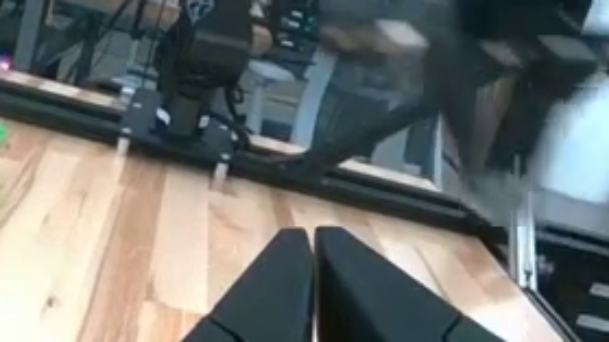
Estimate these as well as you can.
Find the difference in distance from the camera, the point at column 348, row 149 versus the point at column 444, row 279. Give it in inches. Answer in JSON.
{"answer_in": 4.3}
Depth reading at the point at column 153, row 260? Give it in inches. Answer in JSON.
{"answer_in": 21.3}
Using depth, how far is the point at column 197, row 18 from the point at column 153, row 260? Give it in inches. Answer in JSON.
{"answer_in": 10.8}
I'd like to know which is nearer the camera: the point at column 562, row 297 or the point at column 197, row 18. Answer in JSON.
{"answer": "point at column 197, row 18"}
